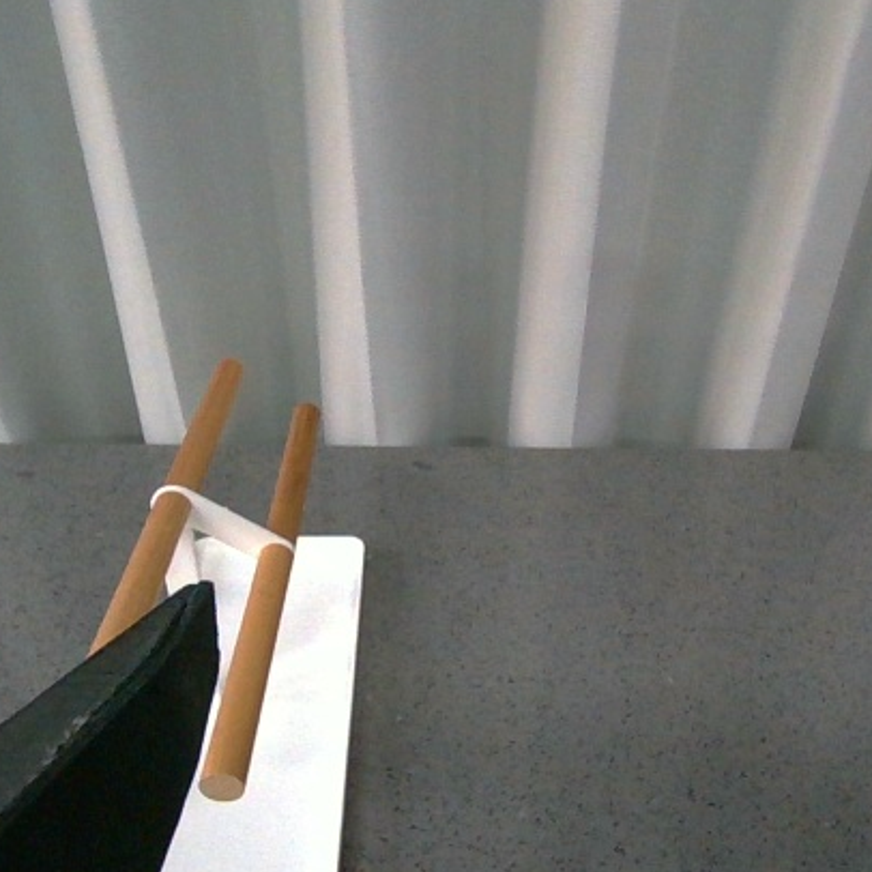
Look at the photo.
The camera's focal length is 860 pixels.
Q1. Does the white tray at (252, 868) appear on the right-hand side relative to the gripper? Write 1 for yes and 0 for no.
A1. 0

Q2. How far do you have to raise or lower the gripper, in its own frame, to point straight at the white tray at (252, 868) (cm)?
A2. down: 27.0

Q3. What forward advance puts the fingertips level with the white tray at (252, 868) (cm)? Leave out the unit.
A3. 14.5

